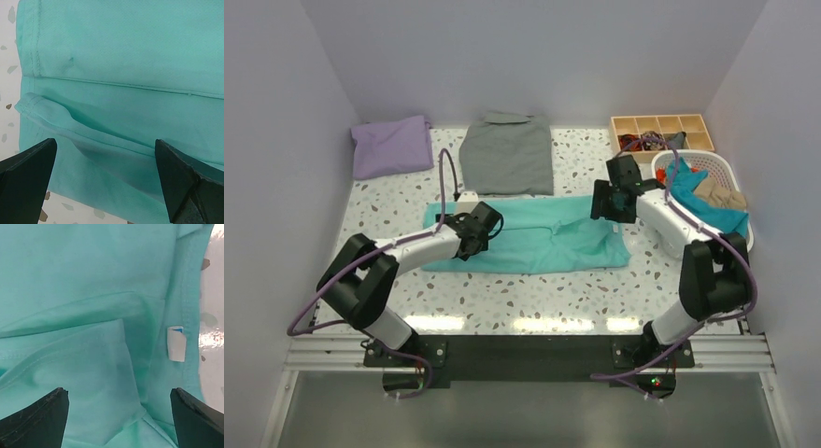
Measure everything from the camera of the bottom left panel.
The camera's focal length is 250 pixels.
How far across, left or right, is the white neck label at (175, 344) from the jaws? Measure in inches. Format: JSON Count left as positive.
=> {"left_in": -1.8}
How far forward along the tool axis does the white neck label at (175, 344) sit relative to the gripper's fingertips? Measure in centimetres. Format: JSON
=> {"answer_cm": 6.1}
